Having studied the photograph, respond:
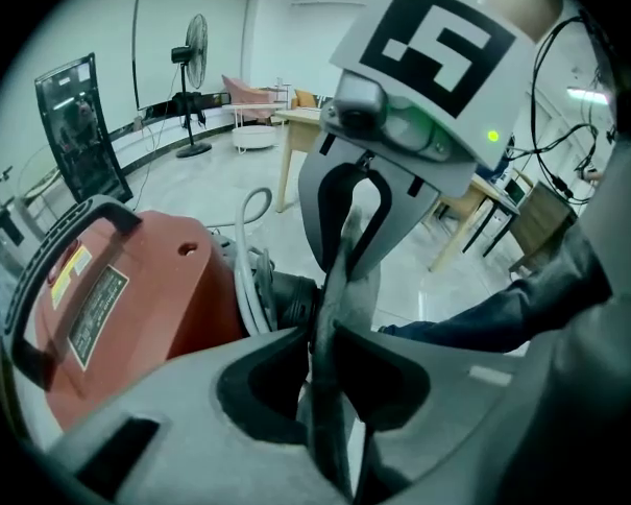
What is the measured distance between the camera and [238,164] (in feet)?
3.760

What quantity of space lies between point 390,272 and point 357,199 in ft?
1.845

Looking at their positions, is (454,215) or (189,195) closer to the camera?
(189,195)

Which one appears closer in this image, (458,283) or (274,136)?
(458,283)

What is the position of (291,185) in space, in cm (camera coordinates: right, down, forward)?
(-16.3, -45.4, 100.6)

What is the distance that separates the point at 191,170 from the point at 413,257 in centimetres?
172.8

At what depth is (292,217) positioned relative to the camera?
794 mm

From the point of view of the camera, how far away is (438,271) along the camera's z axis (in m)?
0.691

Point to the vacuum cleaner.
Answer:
[131, 298]

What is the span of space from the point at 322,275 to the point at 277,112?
682 millimetres

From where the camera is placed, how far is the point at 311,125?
1.465ft

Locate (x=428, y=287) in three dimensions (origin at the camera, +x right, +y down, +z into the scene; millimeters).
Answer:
(519, 164, 625)

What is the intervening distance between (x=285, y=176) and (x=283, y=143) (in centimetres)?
135.9

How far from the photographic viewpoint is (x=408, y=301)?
57.6 centimetres

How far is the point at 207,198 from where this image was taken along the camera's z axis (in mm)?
814

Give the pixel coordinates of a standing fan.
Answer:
[194,80]

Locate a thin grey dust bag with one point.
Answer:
(344, 268)

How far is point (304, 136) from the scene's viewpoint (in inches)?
19.41

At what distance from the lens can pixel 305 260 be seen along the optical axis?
0.642 m

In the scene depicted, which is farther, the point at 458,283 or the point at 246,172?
the point at 246,172
